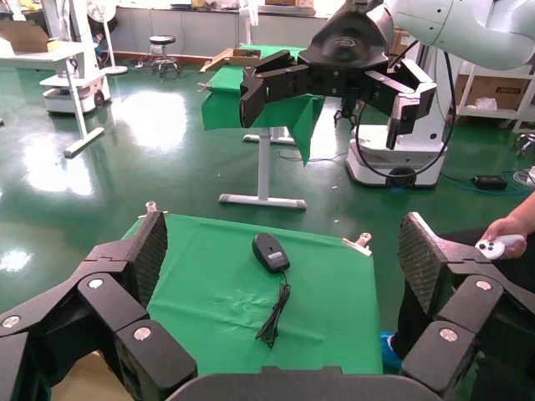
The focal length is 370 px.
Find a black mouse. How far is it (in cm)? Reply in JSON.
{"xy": [271, 251], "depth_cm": 80.9}
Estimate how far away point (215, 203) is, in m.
2.30
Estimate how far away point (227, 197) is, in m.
2.30
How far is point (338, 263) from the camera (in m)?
0.82
